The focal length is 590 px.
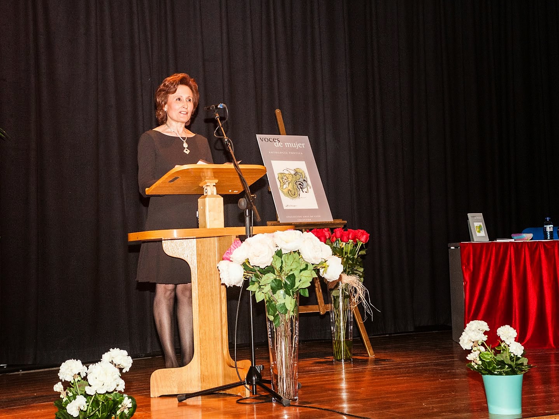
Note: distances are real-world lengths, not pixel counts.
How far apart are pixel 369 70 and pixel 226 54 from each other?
142cm

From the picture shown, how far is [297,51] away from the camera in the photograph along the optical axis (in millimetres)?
5313

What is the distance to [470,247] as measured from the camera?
442 centimetres

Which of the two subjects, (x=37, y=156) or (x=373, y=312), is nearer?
(x=37, y=156)

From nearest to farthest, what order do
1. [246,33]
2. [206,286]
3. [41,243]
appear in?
[206,286], [41,243], [246,33]

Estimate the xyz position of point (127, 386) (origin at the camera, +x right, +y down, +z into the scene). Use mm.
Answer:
(-882, 1025, 3399)

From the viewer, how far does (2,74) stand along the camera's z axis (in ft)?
14.1

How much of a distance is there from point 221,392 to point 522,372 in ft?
4.66

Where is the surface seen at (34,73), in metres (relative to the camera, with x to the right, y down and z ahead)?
(-1.84, -1.02, 4.37)

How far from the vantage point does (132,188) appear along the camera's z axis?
463cm

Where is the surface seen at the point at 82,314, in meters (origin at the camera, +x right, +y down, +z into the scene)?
(-1.48, 0.79, 4.38)

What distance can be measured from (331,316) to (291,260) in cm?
168

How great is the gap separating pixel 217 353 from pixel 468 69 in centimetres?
434

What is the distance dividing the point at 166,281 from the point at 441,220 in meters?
3.40

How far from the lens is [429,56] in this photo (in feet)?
19.1

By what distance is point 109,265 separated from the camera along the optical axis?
4498 mm

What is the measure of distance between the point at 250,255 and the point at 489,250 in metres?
2.47

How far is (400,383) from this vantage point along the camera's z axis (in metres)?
3.21

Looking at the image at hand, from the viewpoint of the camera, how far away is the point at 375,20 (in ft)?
18.4

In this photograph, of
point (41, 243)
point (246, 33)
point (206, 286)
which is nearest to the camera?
point (206, 286)

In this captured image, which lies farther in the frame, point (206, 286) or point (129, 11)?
point (129, 11)

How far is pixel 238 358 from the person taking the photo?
4272 mm

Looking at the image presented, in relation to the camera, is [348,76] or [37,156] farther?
[348,76]
